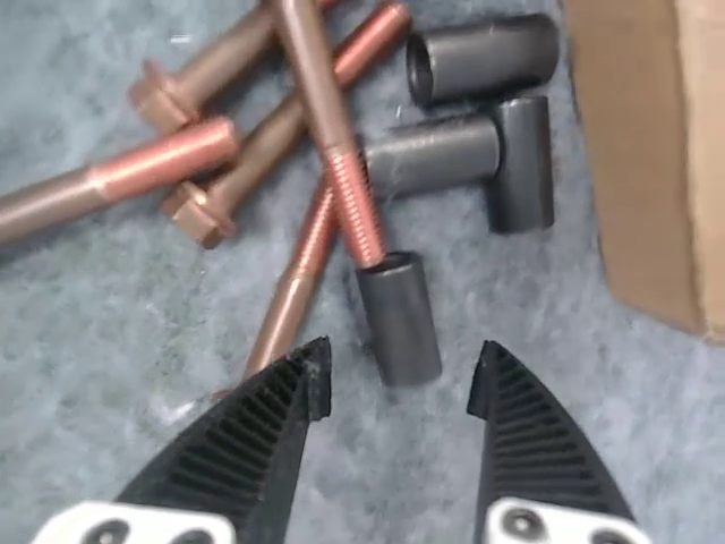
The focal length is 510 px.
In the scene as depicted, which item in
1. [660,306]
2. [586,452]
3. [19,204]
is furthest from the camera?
[660,306]

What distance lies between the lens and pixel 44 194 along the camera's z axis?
0.116 metres

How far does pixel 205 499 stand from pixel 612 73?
5.45 inches

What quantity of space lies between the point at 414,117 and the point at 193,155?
0.060 m

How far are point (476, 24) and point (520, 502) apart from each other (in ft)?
0.375

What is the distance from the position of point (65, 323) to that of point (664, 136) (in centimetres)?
15.8

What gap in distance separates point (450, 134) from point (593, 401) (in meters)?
0.106

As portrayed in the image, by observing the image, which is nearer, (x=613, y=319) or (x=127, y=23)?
(x=127, y=23)

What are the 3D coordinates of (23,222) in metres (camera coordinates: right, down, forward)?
(-0.079, -0.011, 0.116)

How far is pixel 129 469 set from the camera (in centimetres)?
14.2

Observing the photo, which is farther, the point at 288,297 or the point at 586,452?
the point at 288,297

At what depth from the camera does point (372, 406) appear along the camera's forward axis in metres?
0.154

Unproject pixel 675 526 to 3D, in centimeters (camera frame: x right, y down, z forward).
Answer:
(11.8, 9.9, 19.9)

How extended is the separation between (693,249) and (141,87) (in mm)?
141

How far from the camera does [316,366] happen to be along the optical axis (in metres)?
0.116

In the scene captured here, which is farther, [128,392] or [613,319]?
[613,319]

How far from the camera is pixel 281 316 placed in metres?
0.132

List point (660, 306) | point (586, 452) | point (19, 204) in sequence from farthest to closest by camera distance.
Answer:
point (660, 306), point (19, 204), point (586, 452)

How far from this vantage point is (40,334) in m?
0.129

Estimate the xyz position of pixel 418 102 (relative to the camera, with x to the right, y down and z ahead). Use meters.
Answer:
(0.012, -0.047, 0.140)

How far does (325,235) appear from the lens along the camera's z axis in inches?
5.36

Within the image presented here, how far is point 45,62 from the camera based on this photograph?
0.120 meters

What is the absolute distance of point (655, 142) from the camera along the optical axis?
0.131 metres
